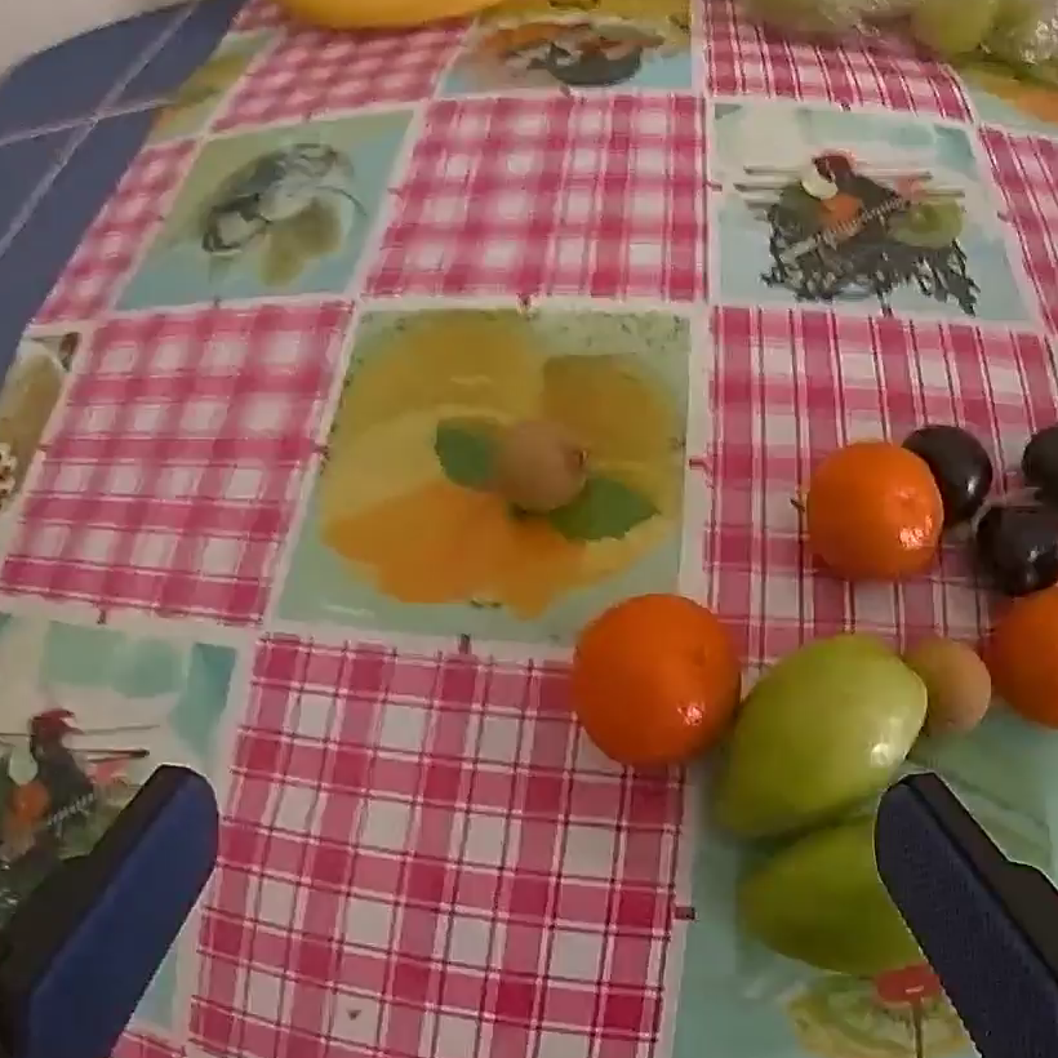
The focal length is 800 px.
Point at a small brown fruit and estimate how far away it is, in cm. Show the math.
Location: (537, 467)
Endpoints: (494, 458), (585, 476)
Size in the image = √((585 - 494)² + (476 - 458)²) = 93 px
True size ≈ 2.3 cm
Distance = focal length × true size / size in the image = 800 × 2.3 / 93 = 19.8 cm
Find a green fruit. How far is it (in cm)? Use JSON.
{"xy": [823, 729], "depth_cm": 14.5}
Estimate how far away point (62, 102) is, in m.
0.35
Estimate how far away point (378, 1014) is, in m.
0.15
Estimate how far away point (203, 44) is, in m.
0.36
